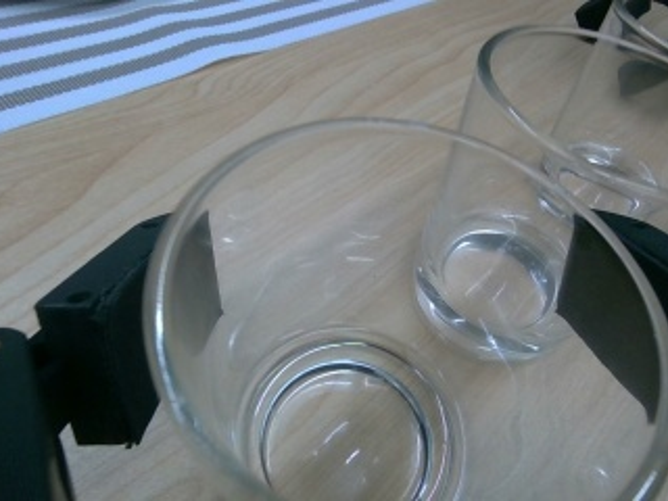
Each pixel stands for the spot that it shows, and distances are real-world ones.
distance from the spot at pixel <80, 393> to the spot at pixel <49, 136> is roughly 17cm
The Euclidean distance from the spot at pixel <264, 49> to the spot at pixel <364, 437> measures 23cm.
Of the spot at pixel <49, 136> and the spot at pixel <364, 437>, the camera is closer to the spot at pixel <364, 437>.
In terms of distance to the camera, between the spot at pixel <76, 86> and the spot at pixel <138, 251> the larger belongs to the spot at pixel <76, 86>.
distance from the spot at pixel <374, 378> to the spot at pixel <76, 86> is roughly 20cm
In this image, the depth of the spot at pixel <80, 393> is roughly 7cm.
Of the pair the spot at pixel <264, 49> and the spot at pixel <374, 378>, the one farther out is the spot at pixel <264, 49>.
